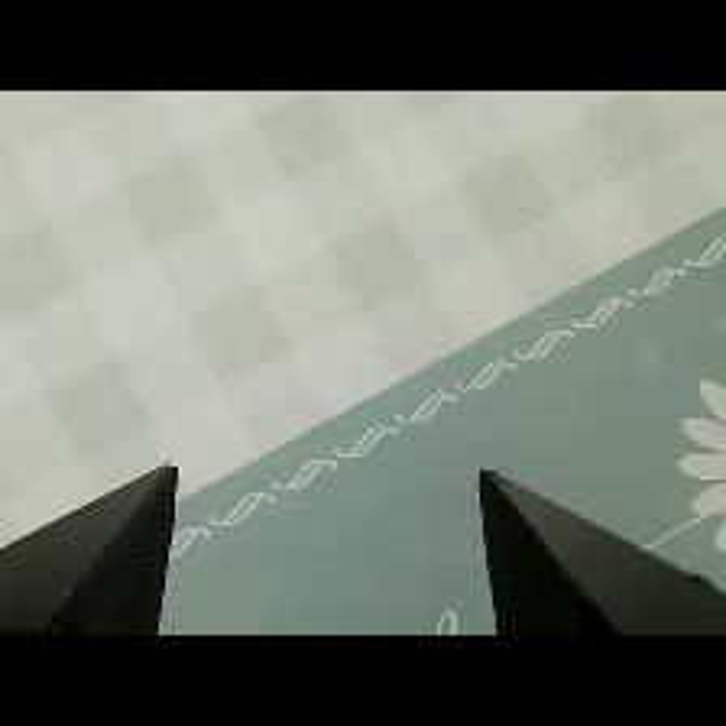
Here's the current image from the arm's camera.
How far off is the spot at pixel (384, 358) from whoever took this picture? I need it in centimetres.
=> Estimated at 38.8 cm.
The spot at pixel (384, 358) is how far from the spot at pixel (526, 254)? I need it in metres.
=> I get 0.092 m.
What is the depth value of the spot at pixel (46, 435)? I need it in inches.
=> Around 14.6 in.
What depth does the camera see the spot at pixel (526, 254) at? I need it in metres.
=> Looks like 0.400 m.
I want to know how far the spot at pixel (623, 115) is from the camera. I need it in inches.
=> Roughly 16.2 in from the viewpoint.
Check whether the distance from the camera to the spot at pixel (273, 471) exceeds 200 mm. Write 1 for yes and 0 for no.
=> 1
